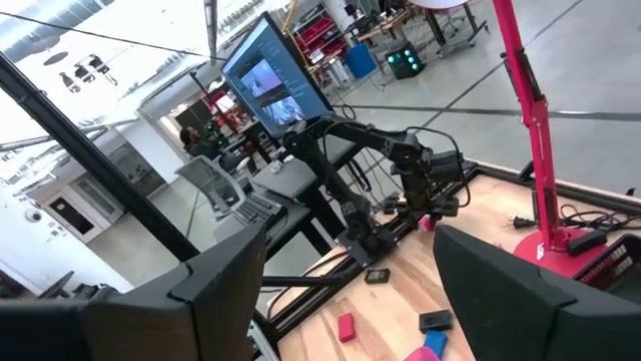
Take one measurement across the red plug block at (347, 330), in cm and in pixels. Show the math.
Actual size ≈ 6.3 cm
Endpoints: (347, 313), (347, 341)
Size in pixels = 341 - 313 = 28 px
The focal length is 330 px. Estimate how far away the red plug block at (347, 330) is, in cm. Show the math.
Depth = focal length · actual size / size in pixels = 330 · 6.3 / 28 = 74.2 cm
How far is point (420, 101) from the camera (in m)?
4.25
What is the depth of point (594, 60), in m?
2.69
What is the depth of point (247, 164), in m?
3.60
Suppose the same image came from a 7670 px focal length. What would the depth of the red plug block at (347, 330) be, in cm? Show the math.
Depth = focal length · actual size / size in pixels = 7670 · 6.3 / 28 = 1725.8 cm
